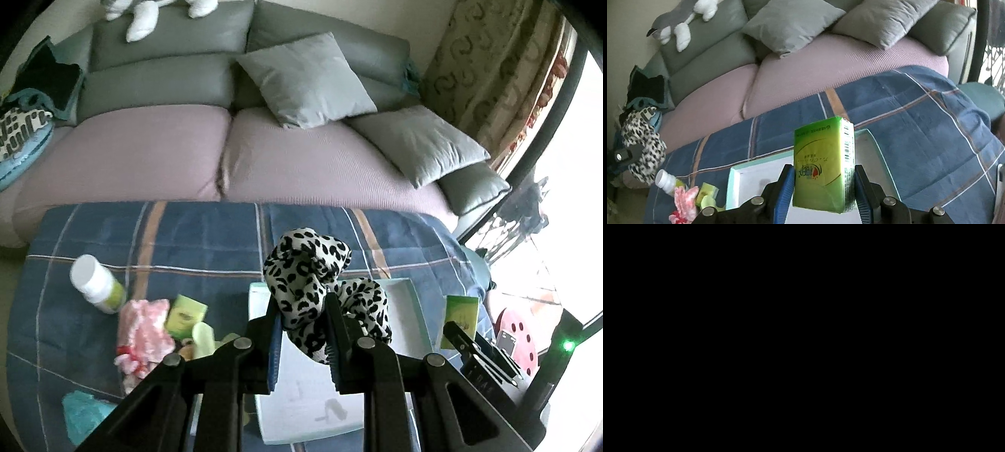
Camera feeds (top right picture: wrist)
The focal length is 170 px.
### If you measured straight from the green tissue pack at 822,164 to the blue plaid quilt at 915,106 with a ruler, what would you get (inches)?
11.8 in.

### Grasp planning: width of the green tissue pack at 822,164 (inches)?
1.7 in.

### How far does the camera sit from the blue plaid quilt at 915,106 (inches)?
12.7 in.

